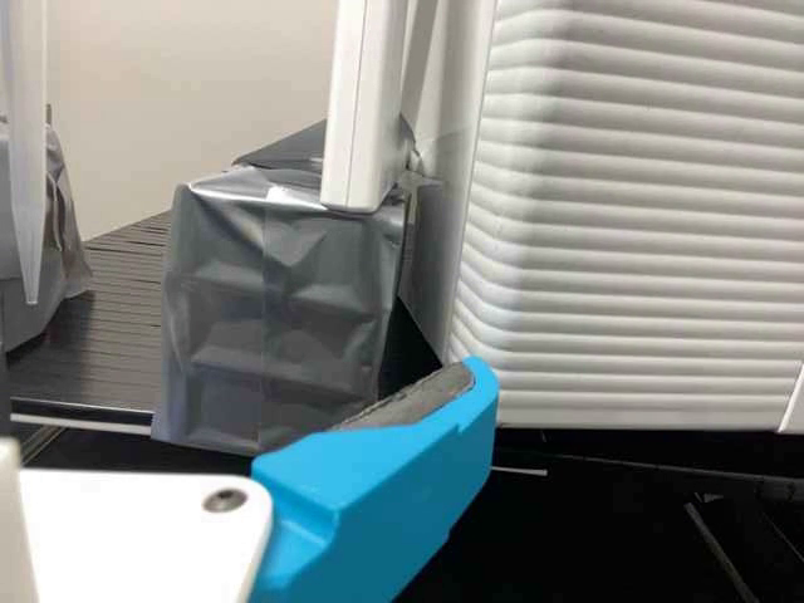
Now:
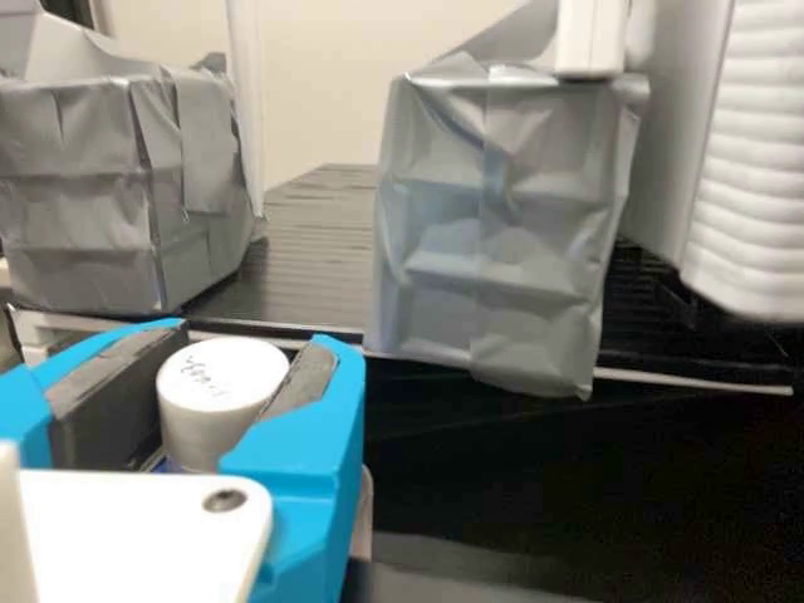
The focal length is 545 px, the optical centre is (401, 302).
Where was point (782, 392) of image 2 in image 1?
[538, 473]
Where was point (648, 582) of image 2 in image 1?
out of view
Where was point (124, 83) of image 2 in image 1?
out of view
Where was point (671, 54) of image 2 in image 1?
[445, 181]
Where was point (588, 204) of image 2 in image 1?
[359, 314]
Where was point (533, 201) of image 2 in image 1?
[311, 308]
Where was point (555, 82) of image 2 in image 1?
[325, 208]
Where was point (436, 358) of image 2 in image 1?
[225, 447]
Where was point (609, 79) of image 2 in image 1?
[369, 213]
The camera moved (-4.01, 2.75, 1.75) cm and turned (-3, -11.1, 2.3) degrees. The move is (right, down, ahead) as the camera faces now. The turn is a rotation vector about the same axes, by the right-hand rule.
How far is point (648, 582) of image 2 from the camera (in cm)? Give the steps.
Match in image 1: out of view, so can't triangulate
Estimated depth ≈ 31.7 cm
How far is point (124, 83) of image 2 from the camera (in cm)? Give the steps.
Match in image 1: out of view, so can't triangulate
Estimated depth ≈ 24.0 cm
